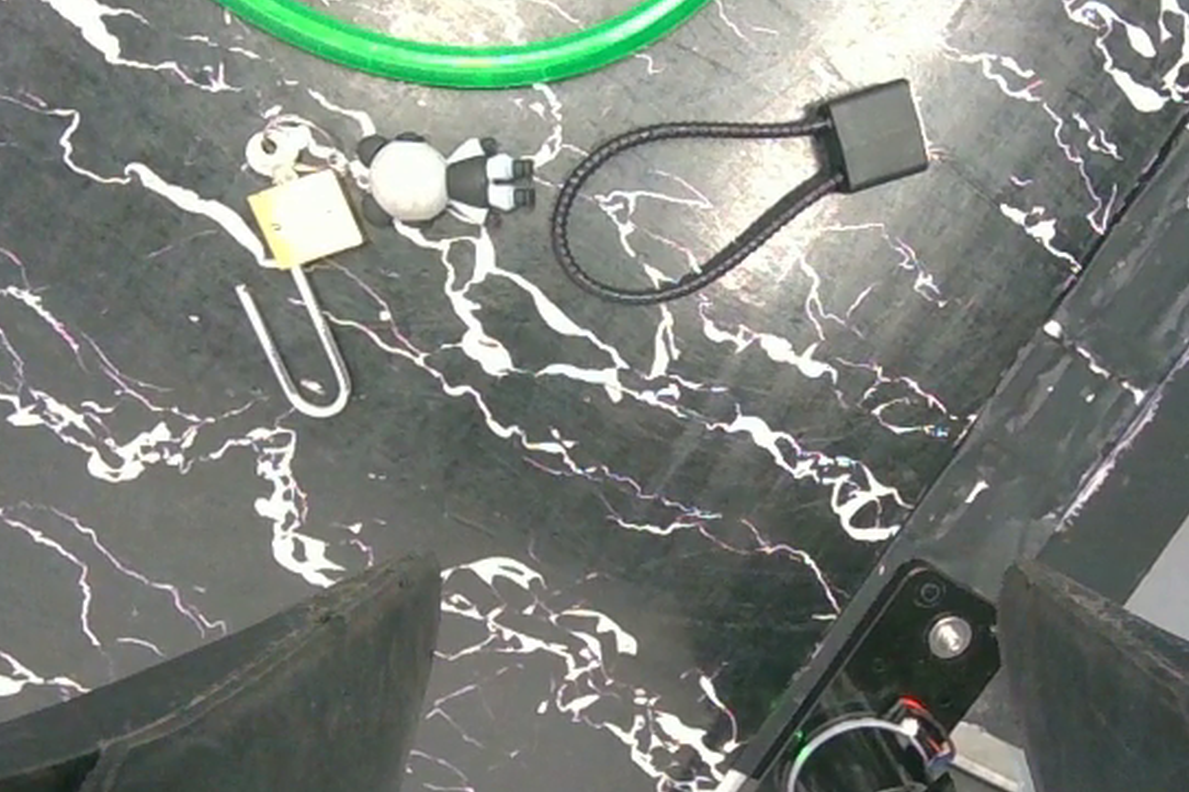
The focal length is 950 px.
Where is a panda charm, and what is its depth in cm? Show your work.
Position in the image: (470, 185)
Edges: (367, 179), (529, 179)
Size in the image = 529 - 367 = 162 px
True size ~ 5.4 cm
Distance from the camera = focal length * true size / size in the image = 950 * 5.4 / 162 = 31.7 cm
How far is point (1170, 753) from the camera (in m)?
0.092
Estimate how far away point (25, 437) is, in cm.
32.9
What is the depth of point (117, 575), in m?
0.350
